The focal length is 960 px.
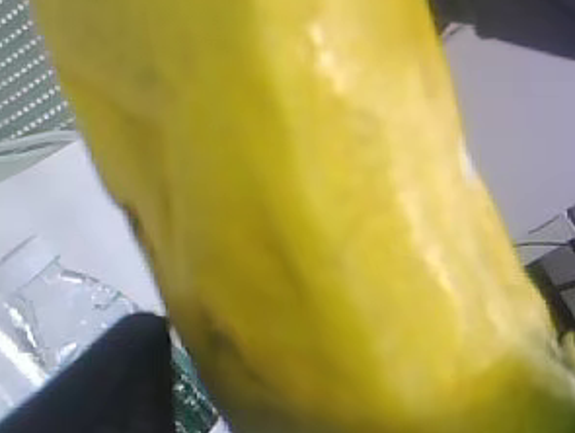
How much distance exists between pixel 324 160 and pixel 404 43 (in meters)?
0.017

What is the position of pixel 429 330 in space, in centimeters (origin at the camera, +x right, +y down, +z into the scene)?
(1.4, 1.2, 9.7)

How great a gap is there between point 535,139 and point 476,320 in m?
1.627

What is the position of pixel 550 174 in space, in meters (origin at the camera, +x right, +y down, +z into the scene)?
(0.472, -0.073, 1.685)

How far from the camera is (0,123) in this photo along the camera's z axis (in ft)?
1.969

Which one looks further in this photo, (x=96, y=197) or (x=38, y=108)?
(x=96, y=197)

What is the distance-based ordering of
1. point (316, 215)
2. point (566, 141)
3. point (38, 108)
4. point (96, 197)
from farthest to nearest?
1. point (566, 141)
2. point (96, 197)
3. point (38, 108)
4. point (316, 215)

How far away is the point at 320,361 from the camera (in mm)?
97

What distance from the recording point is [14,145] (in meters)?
0.506

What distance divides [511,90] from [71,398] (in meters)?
1.620

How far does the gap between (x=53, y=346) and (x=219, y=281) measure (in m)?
0.509

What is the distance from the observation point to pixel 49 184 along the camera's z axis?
666 millimetres

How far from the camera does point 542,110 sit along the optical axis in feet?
5.397

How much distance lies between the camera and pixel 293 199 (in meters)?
0.091

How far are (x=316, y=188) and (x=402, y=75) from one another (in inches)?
0.63

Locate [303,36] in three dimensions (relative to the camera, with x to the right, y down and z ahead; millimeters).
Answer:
(1, -17, 89)

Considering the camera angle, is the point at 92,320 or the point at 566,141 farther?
the point at 566,141

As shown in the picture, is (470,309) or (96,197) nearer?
(470,309)

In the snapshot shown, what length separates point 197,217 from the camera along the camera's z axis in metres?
0.098

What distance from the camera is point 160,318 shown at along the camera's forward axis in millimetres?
120

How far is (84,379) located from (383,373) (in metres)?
0.031

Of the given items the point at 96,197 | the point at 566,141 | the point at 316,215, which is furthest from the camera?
the point at 566,141

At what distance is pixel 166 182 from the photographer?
3.91 inches
